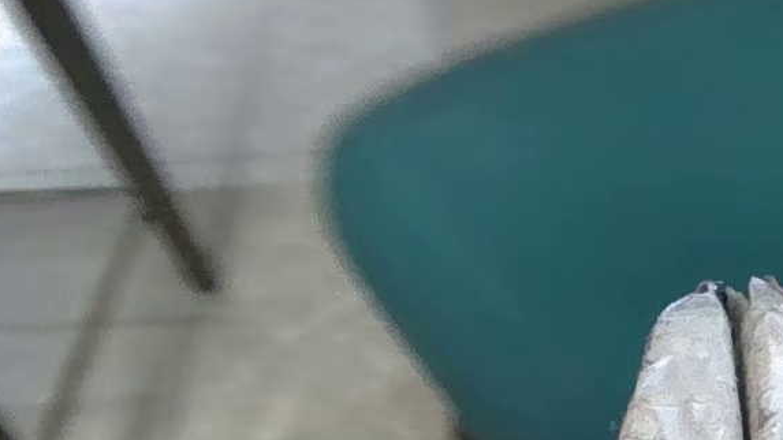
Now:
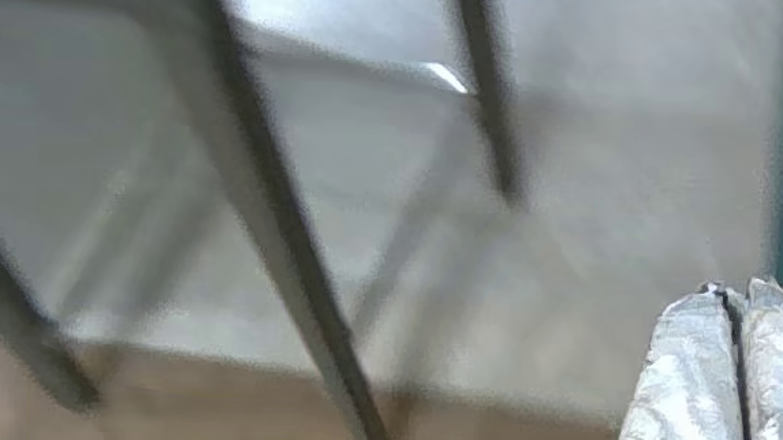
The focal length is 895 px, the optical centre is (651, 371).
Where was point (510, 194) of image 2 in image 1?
[211, 289]
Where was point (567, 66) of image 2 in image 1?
[252, 158]
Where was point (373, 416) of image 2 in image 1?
out of view
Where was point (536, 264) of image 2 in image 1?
[246, 349]
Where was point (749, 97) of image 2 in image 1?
hidden
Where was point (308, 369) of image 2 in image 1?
out of view
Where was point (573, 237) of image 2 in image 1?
[280, 316]
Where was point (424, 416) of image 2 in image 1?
out of view
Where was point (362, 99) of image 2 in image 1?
[38, 228]
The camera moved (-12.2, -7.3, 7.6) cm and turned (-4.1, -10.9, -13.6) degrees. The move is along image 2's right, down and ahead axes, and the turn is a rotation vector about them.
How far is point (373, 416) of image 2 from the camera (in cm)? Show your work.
Same point in image 1: out of view, so can't triangulate
Depth ≈ 89.1 cm
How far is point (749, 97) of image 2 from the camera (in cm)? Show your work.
Same point in image 1: hidden, so can't triangulate
Depth ≈ 133.5 cm
